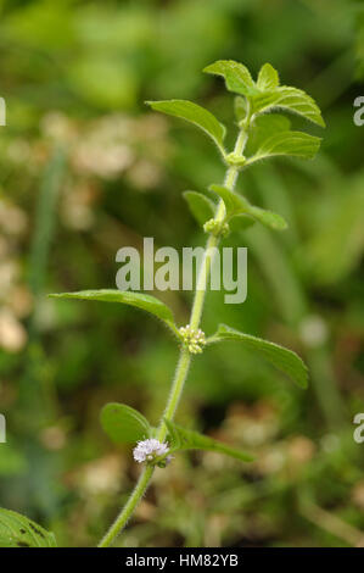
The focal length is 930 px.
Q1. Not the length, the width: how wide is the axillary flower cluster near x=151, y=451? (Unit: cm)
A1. Approximately 1.1 cm.

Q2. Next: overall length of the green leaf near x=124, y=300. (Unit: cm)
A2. Roughly 3.8 cm.

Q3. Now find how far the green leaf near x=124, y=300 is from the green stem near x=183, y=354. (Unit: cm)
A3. I get 3.3 cm.

